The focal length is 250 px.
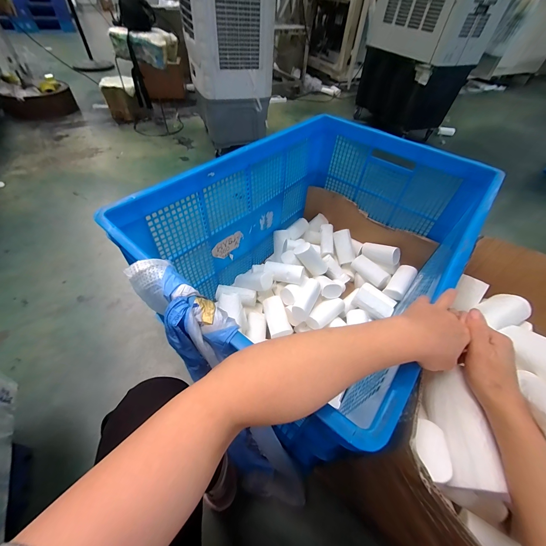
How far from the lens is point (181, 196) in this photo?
560 mm

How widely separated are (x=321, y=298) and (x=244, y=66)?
1.274 m

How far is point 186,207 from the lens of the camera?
0.583 metres

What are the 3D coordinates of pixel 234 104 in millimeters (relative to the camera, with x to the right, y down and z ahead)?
(-218, -953, 1428)

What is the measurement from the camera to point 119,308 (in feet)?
2.851

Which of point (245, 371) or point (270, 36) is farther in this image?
point (270, 36)

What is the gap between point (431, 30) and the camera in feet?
4.898

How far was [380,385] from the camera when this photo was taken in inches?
11.54

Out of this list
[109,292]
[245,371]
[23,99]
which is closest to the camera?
[245,371]

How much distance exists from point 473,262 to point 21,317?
127.6cm

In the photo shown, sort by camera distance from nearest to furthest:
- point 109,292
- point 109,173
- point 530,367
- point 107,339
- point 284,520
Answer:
point 530,367, point 284,520, point 107,339, point 109,292, point 109,173

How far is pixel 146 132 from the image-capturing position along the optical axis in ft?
5.938

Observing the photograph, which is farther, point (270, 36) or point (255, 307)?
point (270, 36)

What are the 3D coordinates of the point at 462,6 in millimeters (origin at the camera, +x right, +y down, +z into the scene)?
(1002, -1411, 1339)

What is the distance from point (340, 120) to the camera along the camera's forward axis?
827mm

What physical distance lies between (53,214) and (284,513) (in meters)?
1.422

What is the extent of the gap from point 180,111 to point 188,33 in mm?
785

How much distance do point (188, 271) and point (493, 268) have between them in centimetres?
71.4

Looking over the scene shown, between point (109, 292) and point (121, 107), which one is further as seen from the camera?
point (121, 107)

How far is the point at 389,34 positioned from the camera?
1.712m

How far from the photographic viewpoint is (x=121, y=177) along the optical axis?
138.8 cm

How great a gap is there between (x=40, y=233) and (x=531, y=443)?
4.947 feet

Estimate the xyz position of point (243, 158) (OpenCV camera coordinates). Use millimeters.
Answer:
(-76, -295, 653)
